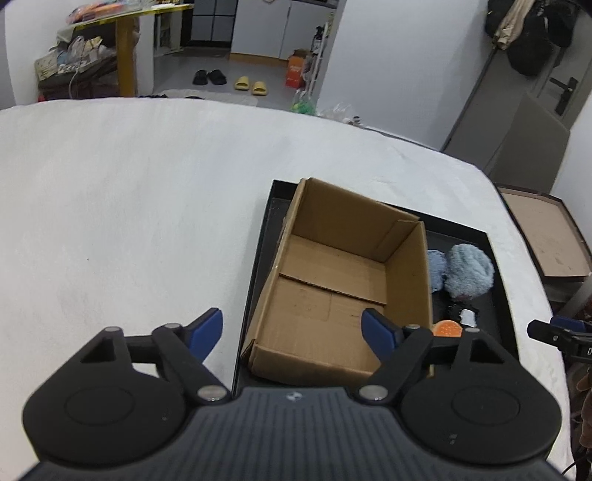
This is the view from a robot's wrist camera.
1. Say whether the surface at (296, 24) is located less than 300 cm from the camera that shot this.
yes
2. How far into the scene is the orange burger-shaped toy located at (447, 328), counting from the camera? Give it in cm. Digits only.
30.0
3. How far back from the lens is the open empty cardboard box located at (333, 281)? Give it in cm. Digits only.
33.2
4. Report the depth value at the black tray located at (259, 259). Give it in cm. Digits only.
35.3
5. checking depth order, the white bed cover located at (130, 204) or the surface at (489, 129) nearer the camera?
white bed cover located at (130, 204)
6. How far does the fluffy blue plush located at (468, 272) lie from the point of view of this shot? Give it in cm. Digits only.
33.3
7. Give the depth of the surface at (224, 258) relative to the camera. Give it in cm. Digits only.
34.6
